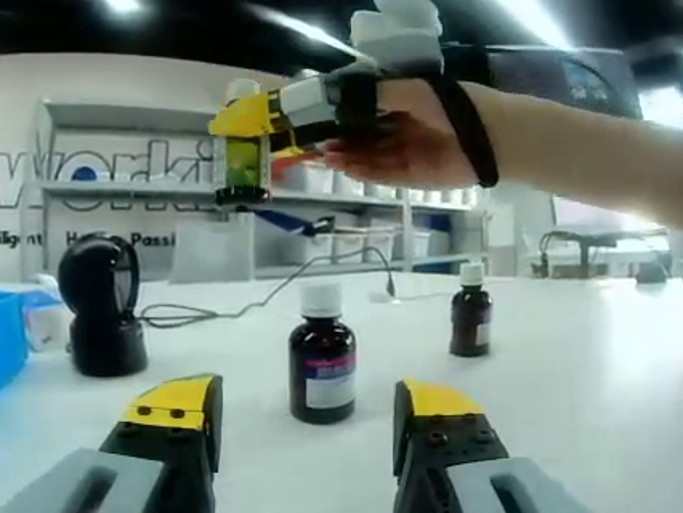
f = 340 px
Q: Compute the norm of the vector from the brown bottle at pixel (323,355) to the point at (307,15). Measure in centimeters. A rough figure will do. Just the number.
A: 250
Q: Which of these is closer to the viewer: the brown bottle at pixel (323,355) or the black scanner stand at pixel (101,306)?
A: brown bottle
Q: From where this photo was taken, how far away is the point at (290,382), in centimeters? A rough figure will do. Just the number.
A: 22
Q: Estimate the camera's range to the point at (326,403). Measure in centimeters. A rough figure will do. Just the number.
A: 21
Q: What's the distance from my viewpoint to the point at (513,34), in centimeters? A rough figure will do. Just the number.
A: 213
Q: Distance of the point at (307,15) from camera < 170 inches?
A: Yep
